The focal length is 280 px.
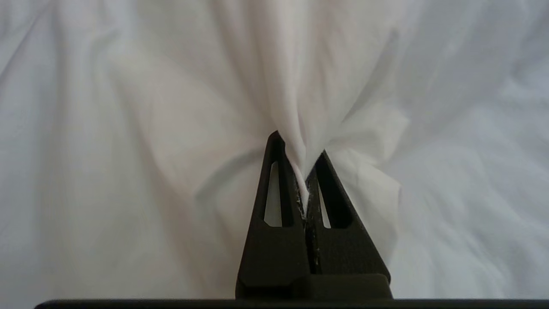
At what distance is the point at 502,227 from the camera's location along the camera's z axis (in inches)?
9.51

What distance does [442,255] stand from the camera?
9.62 inches

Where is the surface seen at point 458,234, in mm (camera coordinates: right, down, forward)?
(164, 70, 246)

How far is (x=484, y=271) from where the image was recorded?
0.240 m

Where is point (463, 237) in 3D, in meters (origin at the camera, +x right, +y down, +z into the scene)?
(0.169, 0.073, 0.246)

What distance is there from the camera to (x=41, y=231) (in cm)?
19.2

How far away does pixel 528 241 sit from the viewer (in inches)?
9.35

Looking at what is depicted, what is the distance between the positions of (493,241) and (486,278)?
3.2 centimetres

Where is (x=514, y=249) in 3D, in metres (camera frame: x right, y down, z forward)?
(0.208, 0.080, 0.238)

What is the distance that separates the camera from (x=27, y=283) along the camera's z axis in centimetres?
18.3

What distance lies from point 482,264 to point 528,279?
0.035 meters

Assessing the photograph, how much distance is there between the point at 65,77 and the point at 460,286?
0.336 metres

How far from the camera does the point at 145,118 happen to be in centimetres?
18.6

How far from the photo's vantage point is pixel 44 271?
0.633 ft

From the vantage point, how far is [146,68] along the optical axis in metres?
0.195
